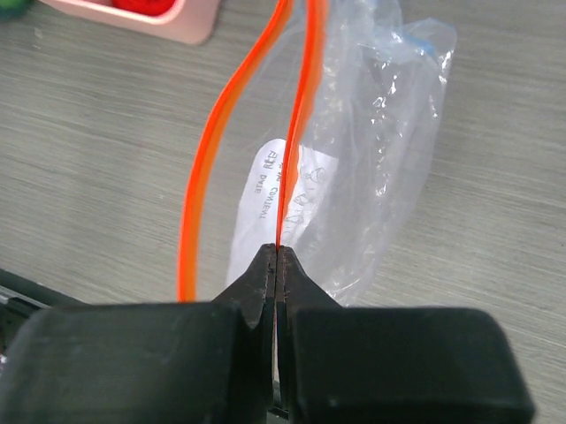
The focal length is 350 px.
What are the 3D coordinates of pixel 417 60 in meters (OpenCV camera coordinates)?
(0.134, -0.152, 0.345)

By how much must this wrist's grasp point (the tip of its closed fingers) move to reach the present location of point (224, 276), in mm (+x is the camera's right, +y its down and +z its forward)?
(-70, 61, 269)

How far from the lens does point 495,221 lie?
1.138 feet

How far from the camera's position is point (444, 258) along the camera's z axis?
1.184 ft

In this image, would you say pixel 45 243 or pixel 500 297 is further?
pixel 45 243

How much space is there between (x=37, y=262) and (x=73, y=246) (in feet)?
0.223

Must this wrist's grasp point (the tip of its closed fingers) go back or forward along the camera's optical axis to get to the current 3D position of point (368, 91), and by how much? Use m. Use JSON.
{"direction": "forward", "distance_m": 0.207}

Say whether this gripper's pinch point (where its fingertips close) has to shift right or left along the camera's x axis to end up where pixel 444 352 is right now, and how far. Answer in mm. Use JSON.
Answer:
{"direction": "right", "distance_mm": 18}

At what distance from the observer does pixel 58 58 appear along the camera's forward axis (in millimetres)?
444

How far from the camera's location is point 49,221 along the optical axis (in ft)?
1.540

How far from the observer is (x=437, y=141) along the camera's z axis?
1.155 feet

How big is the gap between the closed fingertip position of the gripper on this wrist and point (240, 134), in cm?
27.5

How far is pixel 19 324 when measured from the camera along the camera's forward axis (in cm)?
48.6

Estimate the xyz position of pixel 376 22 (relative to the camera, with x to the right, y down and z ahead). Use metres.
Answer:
(0.094, -0.194, 0.353)

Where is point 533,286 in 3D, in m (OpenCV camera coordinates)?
(0.251, 0.076, 0.344)

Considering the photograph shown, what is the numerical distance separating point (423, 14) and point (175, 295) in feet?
1.383

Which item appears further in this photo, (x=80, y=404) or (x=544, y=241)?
(x=544, y=241)

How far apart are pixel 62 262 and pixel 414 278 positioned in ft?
1.493

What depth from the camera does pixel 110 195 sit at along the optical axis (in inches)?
17.48

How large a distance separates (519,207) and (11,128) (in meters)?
0.630

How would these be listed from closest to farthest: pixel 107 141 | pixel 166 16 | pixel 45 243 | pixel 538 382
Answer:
1. pixel 166 16
2. pixel 538 382
3. pixel 107 141
4. pixel 45 243

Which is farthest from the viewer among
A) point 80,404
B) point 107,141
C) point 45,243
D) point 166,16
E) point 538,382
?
point 45,243

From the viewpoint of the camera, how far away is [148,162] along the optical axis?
0.428 m

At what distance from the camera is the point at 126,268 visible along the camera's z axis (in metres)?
0.449

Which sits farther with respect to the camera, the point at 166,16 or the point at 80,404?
the point at 166,16

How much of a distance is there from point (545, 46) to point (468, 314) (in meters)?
0.404

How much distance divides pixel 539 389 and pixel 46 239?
61.9 cm
